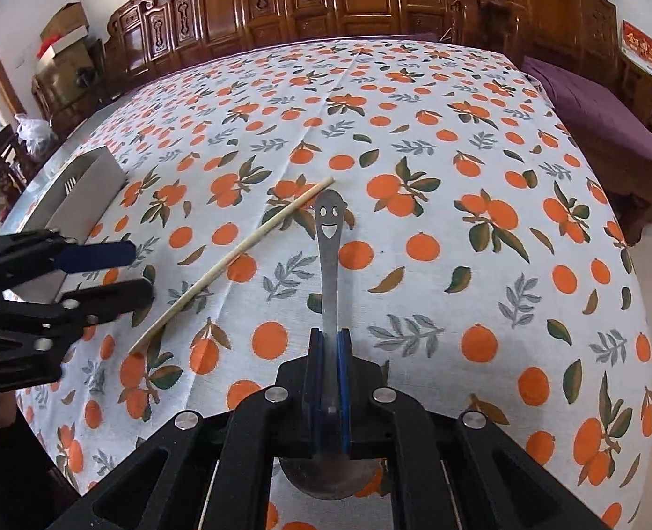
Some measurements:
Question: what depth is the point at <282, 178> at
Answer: 226 mm.

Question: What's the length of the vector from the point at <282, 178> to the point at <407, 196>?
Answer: 100 mm.

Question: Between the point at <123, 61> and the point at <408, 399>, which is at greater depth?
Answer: The point at <123, 61>.

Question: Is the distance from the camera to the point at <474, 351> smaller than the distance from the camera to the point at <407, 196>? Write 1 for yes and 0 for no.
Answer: 1

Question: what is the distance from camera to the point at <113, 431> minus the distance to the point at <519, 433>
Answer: 27 mm.

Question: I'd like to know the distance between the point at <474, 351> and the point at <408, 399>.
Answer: 74 mm.

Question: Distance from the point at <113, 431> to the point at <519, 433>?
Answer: 238 mm.

